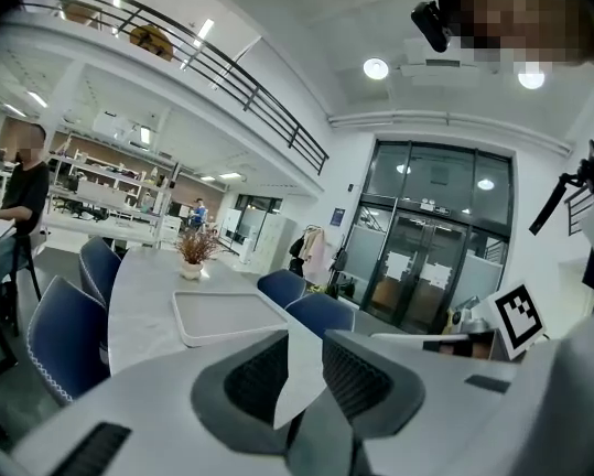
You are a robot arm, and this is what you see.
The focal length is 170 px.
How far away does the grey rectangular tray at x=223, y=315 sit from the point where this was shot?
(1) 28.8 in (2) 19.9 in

2

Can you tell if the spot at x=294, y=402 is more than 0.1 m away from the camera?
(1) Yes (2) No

1

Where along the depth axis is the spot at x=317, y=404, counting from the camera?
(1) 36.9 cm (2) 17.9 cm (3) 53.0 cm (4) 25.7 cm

4

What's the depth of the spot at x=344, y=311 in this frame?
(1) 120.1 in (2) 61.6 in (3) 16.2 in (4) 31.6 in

4

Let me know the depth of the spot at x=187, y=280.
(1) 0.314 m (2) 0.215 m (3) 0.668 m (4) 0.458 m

3

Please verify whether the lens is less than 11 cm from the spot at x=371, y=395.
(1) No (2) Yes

2

